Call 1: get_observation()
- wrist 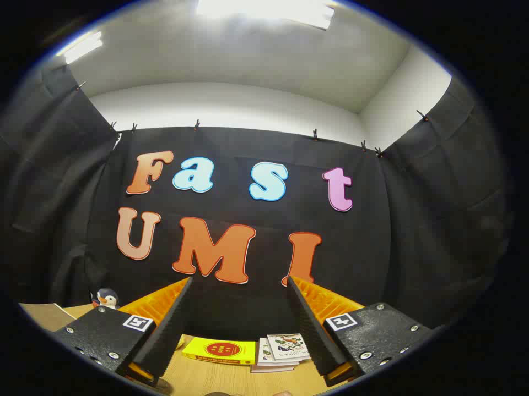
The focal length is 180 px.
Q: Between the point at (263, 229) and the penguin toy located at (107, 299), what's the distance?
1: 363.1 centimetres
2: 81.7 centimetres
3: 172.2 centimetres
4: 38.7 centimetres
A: 2: 81.7 centimetres
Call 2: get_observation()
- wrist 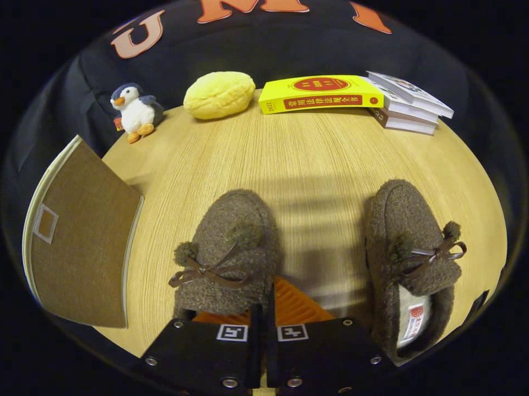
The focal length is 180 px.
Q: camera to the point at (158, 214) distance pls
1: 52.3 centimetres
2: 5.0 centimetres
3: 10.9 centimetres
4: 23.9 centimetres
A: 4: 23.9 centimetres
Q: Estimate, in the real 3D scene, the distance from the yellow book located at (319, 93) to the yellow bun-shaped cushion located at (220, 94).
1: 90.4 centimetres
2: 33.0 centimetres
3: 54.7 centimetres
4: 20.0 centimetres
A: 4: 20.0 centimetres
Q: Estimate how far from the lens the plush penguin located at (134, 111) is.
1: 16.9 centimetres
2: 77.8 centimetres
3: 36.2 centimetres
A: 3: 36.2 centimetres
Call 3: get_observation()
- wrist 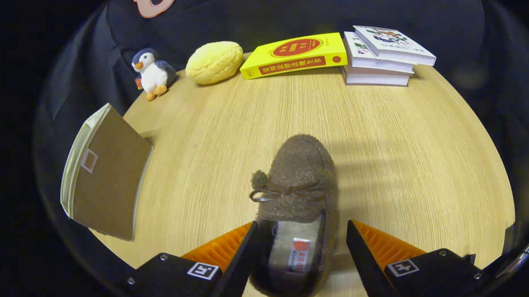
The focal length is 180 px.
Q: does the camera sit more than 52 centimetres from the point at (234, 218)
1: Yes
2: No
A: 2: No
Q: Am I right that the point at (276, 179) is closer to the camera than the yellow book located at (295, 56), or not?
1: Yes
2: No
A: 1: Yes
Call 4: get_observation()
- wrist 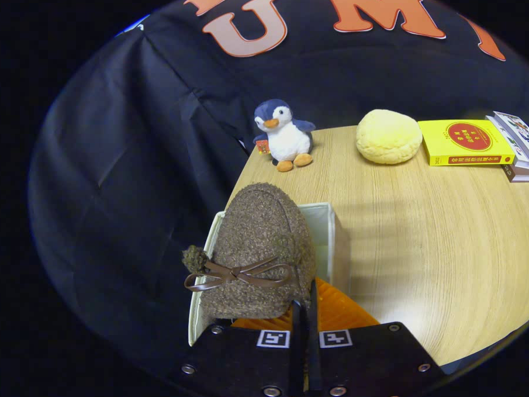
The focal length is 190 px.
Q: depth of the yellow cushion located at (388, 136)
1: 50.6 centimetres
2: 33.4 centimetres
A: 2: 33.4 centimetres
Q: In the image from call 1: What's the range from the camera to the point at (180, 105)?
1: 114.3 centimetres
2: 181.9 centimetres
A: 2: 181.9 centimetres
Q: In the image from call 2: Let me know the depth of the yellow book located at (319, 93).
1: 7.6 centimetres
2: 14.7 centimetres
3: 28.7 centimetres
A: 3: 28.7 centimetres
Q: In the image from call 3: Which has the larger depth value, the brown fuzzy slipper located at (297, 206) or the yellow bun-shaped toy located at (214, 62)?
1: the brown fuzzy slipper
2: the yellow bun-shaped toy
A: 2: the yellow bun-shaped toy
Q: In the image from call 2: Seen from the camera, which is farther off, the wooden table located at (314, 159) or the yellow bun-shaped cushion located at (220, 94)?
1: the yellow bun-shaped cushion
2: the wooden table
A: 1: the yellow bun-shaped cushion
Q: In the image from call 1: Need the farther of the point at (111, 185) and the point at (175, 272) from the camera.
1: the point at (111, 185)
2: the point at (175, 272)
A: 1: the point at (111, 185)
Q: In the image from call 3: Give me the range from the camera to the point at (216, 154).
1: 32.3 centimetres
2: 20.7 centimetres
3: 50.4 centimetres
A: 1: 32.3 centimetres
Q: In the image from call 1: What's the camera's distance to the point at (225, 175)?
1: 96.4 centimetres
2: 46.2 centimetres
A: 1: 96.4 centimetres
